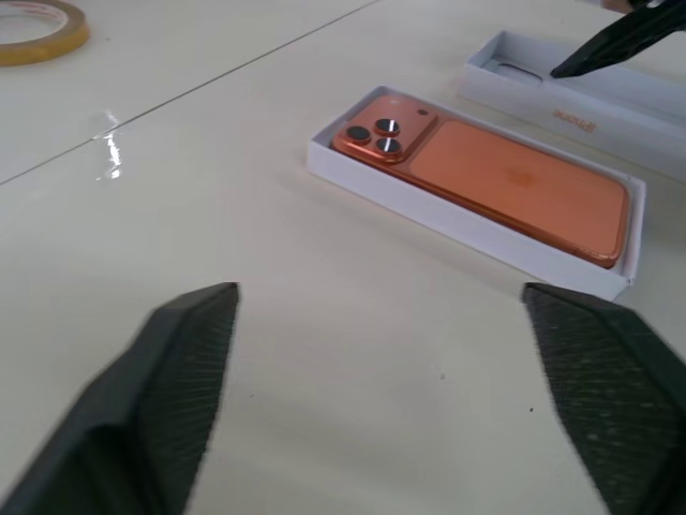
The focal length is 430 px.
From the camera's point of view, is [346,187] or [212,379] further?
[346,187]

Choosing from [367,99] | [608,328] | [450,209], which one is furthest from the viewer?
[367,99]

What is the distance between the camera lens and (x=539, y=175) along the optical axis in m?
0.23

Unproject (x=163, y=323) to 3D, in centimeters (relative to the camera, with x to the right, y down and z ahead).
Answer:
(-3.0, 1.0, 7.1)

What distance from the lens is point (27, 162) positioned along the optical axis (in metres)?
0.22

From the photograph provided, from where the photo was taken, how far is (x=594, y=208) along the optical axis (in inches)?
8.49

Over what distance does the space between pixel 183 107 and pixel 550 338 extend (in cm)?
26.2

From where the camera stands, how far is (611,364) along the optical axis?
6.9cm

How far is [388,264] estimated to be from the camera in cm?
20.1

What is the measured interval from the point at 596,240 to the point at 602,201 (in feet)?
0.12

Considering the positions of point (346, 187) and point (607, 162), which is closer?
point (346, 187)

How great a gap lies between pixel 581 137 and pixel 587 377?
0.28 m

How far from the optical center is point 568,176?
0.764ft

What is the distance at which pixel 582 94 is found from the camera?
0.35 meters

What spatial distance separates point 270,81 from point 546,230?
0.717ft

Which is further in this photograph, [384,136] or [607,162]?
[607,162]

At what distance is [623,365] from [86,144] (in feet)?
0.88

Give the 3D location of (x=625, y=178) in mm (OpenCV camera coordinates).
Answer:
(162, -48, 238)

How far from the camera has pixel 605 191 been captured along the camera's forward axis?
0.745ft

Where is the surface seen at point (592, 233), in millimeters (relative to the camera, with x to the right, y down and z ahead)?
(121, -14, 202)

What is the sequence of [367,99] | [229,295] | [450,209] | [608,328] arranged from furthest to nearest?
[367,99] > [450,209] > [229,295] > [608,328]

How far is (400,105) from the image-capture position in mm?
258

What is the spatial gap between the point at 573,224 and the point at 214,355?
0.19m
